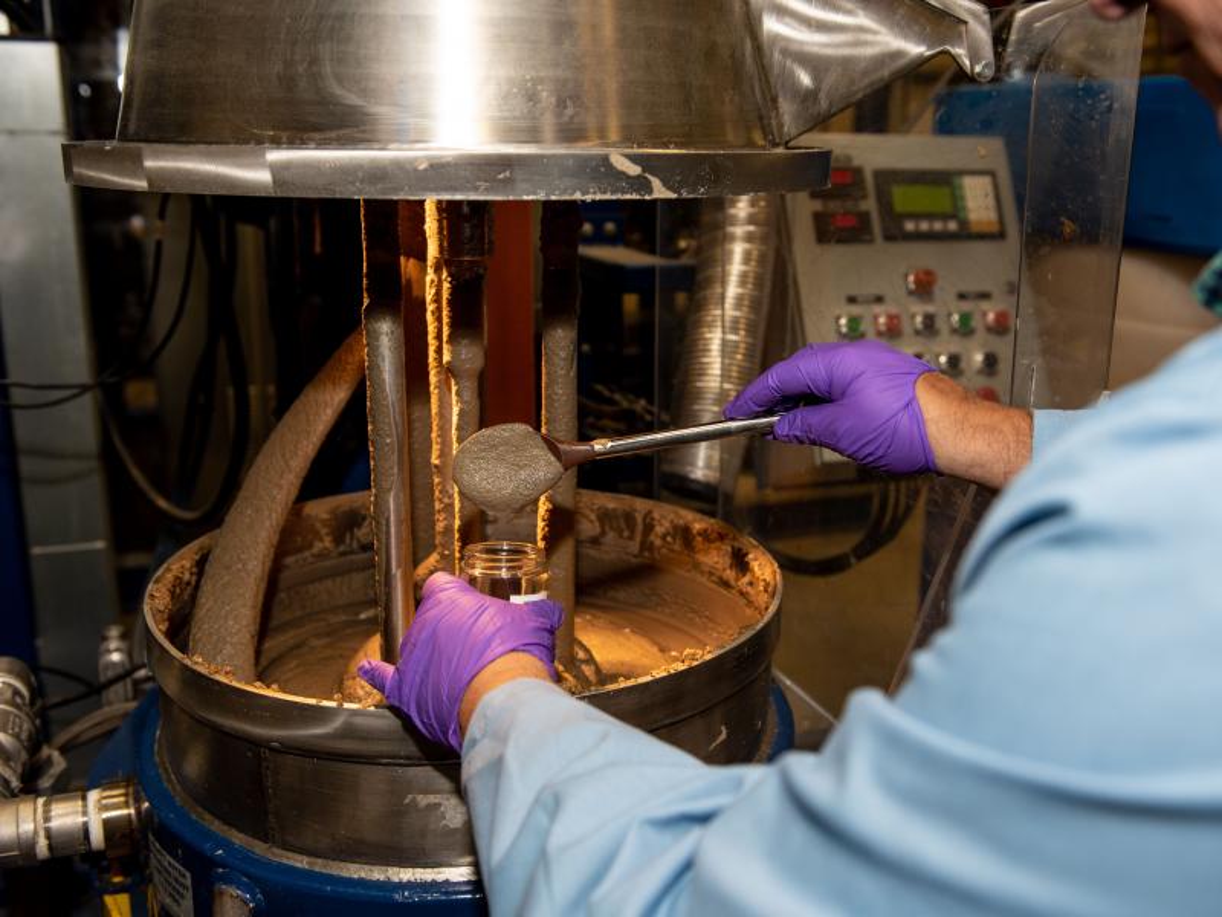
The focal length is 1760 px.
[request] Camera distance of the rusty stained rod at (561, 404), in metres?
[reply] About 1.25 metres.
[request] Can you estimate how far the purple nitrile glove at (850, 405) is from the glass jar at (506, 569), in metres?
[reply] About 0.30 metres.
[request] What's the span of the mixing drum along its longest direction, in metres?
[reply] About 0.44 metres.
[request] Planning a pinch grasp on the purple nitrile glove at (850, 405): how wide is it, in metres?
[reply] About 0.08 metres.
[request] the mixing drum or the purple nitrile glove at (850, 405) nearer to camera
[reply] The mixing drum.
